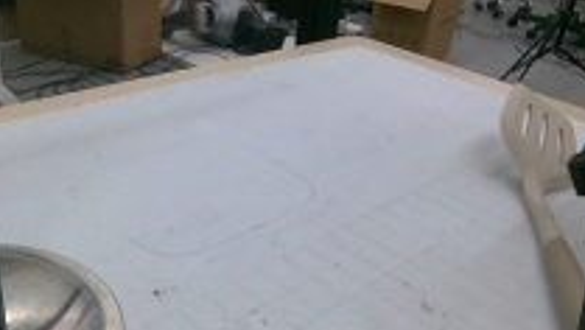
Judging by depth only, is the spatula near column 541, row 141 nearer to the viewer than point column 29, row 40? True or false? True
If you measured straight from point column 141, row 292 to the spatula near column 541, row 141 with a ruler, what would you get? 1.1 ft
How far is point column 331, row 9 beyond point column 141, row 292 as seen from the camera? 5.5 ft
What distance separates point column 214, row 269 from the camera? 1.1 ft
